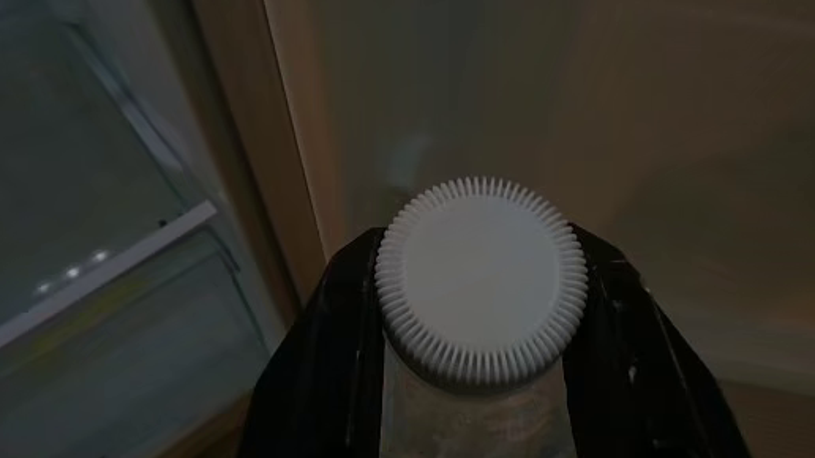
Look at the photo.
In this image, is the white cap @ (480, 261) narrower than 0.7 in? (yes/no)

No

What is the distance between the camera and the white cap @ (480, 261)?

From where the picture was taken, the white cap @ (480, 261) is about 3.4 in away.

